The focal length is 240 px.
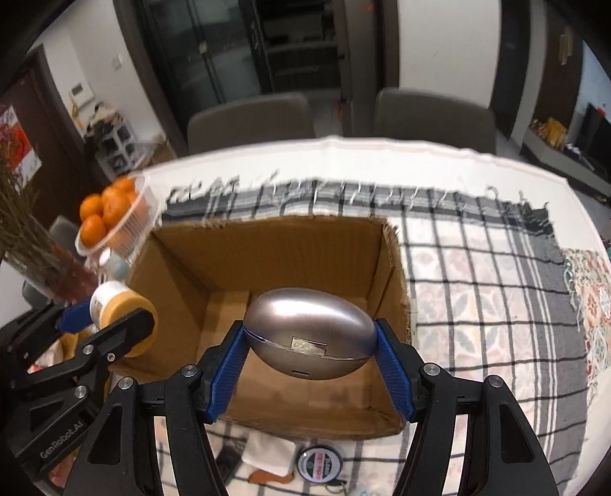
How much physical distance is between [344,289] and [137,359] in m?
0.237

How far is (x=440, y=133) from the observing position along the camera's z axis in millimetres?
480

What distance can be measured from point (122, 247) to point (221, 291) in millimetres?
294

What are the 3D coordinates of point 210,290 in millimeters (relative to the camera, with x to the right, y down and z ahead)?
(-140, 40, 315)

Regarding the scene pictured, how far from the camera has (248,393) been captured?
24.1 cm

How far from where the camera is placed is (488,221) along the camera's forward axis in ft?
1.087

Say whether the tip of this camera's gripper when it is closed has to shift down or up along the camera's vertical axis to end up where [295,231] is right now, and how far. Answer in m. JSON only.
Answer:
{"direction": "up", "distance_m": 0.062}

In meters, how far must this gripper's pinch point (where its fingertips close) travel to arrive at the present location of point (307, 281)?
0.128

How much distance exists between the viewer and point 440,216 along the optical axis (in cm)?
35.0

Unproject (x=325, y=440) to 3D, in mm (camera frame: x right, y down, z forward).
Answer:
(19, 199, 208)

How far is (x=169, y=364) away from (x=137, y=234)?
33.6cm

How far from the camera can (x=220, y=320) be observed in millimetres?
292

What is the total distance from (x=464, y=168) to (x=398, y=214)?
0.250 meters

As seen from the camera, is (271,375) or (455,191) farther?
(455,191)

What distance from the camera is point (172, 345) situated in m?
0.228

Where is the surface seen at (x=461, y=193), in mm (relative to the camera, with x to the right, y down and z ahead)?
(294, -134, 373)

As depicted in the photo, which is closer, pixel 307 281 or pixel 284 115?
pixel 307 281

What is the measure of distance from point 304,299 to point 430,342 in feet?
0.751

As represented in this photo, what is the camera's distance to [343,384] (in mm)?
234

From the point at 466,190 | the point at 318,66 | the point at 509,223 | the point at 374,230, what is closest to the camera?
the point at 374,230

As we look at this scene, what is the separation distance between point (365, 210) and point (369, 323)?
304 millimetres

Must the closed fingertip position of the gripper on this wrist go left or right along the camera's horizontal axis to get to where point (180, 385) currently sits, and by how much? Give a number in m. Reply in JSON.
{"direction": "left", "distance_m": 0.045}

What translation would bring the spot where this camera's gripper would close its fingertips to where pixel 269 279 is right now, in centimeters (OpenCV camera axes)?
(-4.6, -1.8, 13.3)

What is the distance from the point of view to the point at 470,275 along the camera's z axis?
0.940ft

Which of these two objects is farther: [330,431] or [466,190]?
[466,190]

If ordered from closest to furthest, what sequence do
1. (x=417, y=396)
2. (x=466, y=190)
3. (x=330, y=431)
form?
(x=417, y=396) < (x=330, y=431) < (x=466, y=190)

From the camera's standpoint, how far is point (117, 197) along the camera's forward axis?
0.348m
